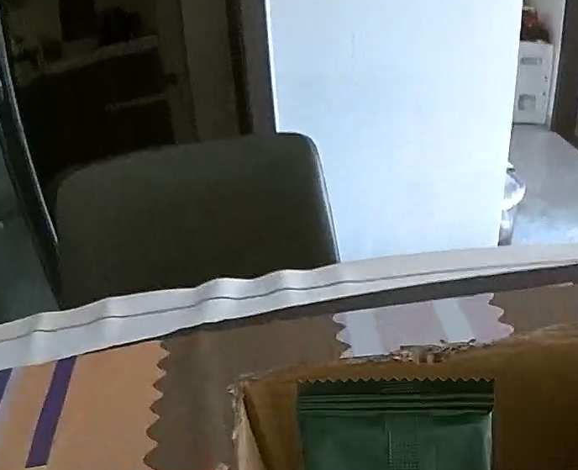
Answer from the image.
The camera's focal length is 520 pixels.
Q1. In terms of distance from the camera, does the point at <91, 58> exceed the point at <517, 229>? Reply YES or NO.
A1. YES

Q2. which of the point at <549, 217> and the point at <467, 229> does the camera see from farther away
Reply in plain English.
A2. Between the point at <549, 217> and the point at <467, 229>, the greater distance from the camera belongs to the point at <549, 217>.

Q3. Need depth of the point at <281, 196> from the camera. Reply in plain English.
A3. The point at <281, 196> appears at a camera distance of 2.2 feet.

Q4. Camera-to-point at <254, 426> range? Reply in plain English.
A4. The point at <254, 426> is at a depth of 0.7 feet.

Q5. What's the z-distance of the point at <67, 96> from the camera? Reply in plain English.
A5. From the lens, the point at <67, 96> is about 10.1 feet away.

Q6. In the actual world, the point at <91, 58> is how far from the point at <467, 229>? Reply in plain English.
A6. Straight-line distance, the point at <91, 58> to the point at <467, 229>: 8.7 feet.

